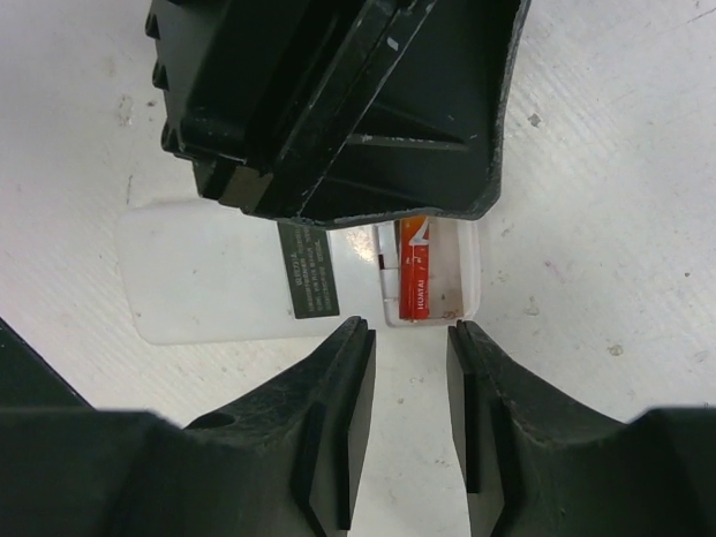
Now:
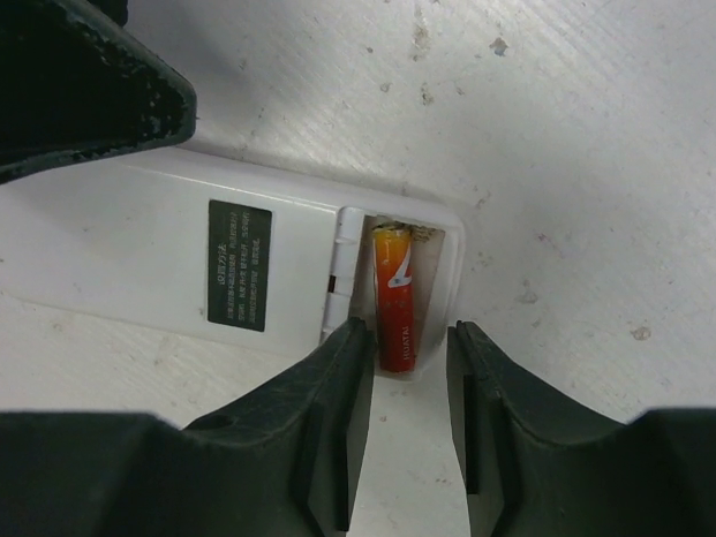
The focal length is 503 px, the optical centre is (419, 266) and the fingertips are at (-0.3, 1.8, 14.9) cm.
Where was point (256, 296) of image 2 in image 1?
[327, 287]
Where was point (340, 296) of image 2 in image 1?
[390, 273]
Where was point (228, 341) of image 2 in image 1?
[313, 333]
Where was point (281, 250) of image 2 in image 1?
[338, 246]
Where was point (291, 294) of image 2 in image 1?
[353, 280]
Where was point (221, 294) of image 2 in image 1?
[301, 293]
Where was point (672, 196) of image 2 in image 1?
[648, 245]
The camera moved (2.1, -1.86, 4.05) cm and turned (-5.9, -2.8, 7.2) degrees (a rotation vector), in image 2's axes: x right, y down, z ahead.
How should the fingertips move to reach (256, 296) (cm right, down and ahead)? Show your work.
In image 1: (327, 287)
Lens distortion: small
Corrected for the turn = (327, 287) rotated by (5.9, 2.8, -7.2) degrees = (352, 245)
Disparity in x = 352 - 256 = 96 px
Pixels from centre = 352 - 419 = -67 px
Depth = (focal length * move right - pixels from centre * move ahead) / disparity = (503 * 2.1 - (-67) * 4.05) / 96 = (1056.3 - (-271.35)) / 96 = 1327.65 / 96 = 13.8 cm
Right of the camera = (x - centre x) * depth / focal length = (256 - 419) * 13.8 / 503 = -4.5 cm
Down from the camera = (y - centre y) * depth / focal length = (296 - 266) * 13.8 / 503 = 0.8 cm
Offset = (right, down, depth) - fingertips = (-4.5, 0.8, 13.8) - (-0.3, 1.8, 14.9) = (-4.2, -1.0, -1.1) cm
Would closing now pinch that exact spot? maybe
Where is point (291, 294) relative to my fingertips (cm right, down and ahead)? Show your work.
In image 1: (353, 280)
Lens distortion: small
Corrected for the turn = (353, 280) rotated by (5.9, 2.8, -7.2) degrees = (377, 235)
Disparity in x = 377 - 291 = 86 px
Pixels from centre = 377 - 419 = -42 px
Depth = (focal length * move right - pixels from centre * move ahead) / disparity = (503 * 2.1 - (-42) * 4.05) / 86 = (1056.3 - (-170.1)) / 86 = 1226.4 / 86 = 14.3 cm
Right of the camera = (x - centre x) * depth / focal length = (291 - 419) * 14.3 / 503 = -3.6 cm
Down from the camera = (y - centre y) * depth / focal length = (294 - 266) * 14.3 / 503 = 0.8 cm
Offset = (right, down, depth) - fingertips = (-3.6, 0.8, 14.3) - (-0.3, 1.8, 14.9) = (-3.3, -1.0, -0.6) cm
Would closing now pinch that exact spot? maybe
